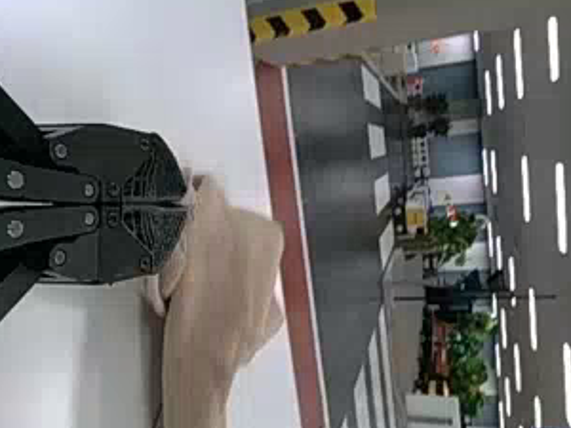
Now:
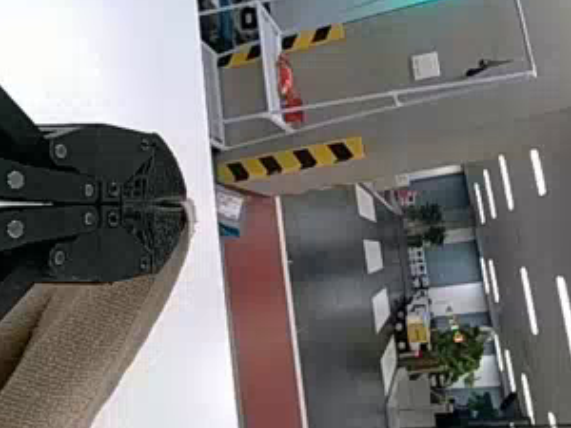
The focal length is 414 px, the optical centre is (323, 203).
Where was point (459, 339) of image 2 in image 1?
[455, 224]
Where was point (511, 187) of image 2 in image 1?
[522, 72]
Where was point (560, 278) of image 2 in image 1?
[559, 165]
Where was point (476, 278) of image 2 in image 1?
[477, 170]
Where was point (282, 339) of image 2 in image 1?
[289, 207]
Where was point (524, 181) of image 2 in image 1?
[537, 65]
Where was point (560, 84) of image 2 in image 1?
out of view
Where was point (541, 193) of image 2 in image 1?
[553, 78]
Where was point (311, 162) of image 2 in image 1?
[320, 23]
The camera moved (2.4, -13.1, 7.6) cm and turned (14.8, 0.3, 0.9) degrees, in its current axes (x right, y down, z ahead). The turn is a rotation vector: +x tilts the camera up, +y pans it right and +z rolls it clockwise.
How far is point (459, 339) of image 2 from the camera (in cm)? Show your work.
Same point in image 1: (455, 224)
Lens distortion: small
Corrected for the turn = (455, 224) rotated by (-14.8, -0.3, -0.9) degrees = (460, 333)
Disparity in y = 333 - 339 = -6 px, too small to triangulate
Estimated depth ≈ 847.8 cm
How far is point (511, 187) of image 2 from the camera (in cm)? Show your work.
Same point in image 1: (522, 72)
Lens distortion: small
Corrected for the turn = (522, 72) rotated by (-14.8, -0.3, -0.9) degrees = (509, 180)
Disparity in y = 180 - 187 = -7 px, too small to triangulate
Estimated depth ≈ 787.7 cm
